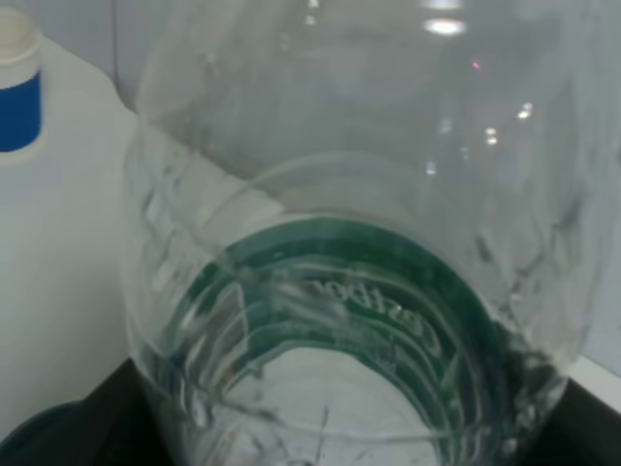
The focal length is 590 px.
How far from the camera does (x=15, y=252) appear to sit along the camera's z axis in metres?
0.415

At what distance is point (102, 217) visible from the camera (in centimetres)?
46.0

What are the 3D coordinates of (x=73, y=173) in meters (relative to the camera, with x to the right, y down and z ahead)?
(-0.194, -0.049, 0.483)

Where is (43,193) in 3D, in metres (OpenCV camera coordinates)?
(-0.207, -0.031, 0.458)

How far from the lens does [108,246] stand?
0.443 m

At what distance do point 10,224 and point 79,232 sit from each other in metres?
0.046

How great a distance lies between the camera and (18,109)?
0.461 metres

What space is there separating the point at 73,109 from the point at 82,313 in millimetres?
226

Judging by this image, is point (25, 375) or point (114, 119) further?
point (114, 119)

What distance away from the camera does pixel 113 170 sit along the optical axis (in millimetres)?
500

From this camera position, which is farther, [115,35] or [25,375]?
[115,35]

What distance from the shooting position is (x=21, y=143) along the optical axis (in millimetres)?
483

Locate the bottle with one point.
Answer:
[359, 244]

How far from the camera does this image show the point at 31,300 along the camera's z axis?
1.292ft

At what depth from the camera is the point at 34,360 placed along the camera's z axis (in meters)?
0.366

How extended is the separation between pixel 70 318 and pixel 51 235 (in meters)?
0.075

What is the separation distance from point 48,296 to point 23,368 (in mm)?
56
